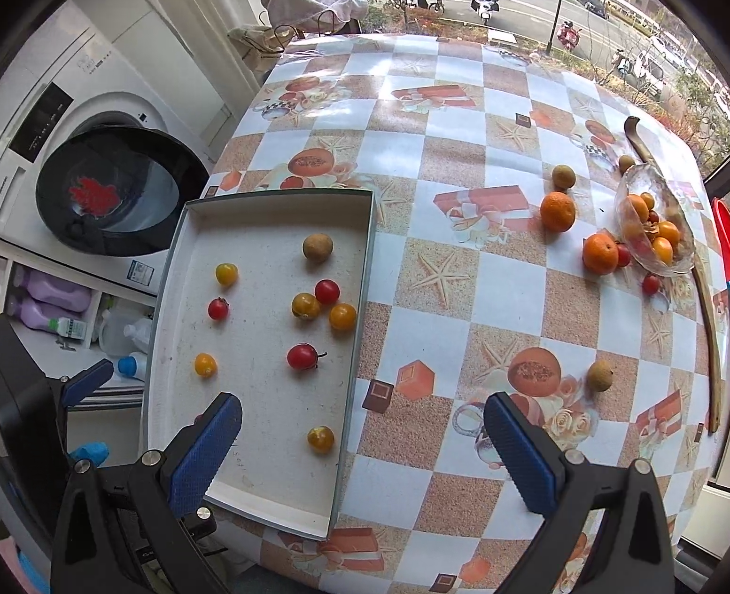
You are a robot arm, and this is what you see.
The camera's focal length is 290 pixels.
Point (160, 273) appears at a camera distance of eighty-five centimetres.
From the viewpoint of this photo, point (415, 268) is twenty-four centimetres away.
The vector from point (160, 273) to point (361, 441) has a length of ninety-nine centimetres.
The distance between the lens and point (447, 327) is twenty-three centimetres.
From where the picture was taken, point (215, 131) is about one hundred eight centimetres away.
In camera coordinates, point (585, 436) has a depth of eighteen centimetres.
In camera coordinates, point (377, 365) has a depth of twenty-three centimetres.
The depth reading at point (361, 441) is twenty-two centimetres.
